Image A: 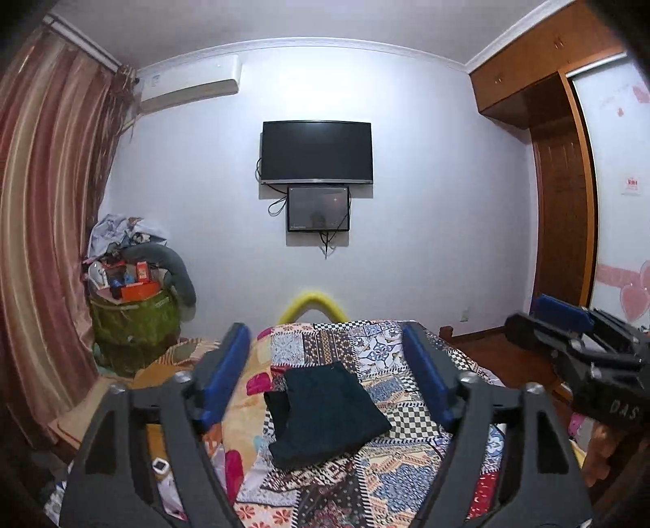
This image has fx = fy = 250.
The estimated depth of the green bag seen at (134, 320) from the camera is 3.7 ft.
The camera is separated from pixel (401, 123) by 5.1 ft.
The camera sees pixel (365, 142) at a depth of 4.9 ft.
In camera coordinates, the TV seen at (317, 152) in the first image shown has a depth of 4.8 ft.
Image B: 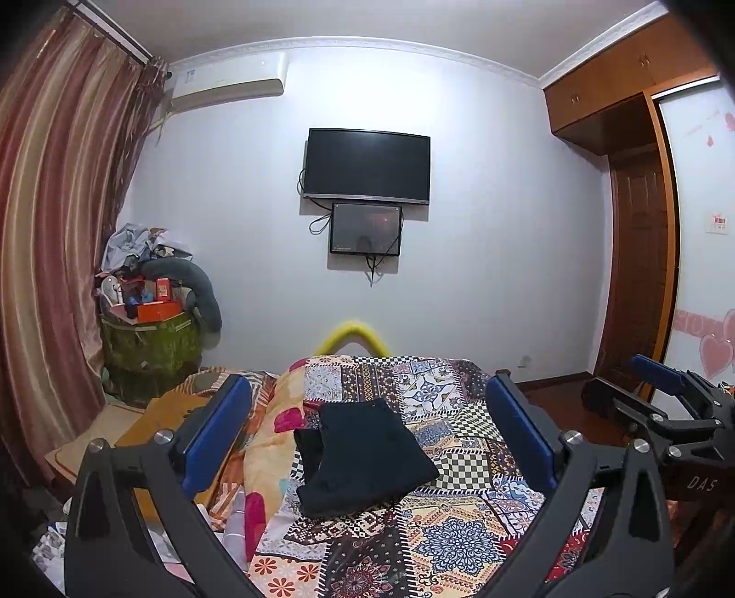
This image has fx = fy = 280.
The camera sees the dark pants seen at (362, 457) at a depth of 1.6 ft.
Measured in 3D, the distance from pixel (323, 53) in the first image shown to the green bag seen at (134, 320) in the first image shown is 7.4 ft.
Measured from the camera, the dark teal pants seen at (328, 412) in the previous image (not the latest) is 1.6 ft away.
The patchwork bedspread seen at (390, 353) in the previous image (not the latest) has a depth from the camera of 2.7 ft.
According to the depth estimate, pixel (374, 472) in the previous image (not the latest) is 1.1 ft from the camera.
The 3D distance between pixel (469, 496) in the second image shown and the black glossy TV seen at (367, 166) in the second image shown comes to 5.1 ft.
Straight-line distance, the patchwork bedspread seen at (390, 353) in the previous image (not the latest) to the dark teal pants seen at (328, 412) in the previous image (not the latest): 1.3 ft.
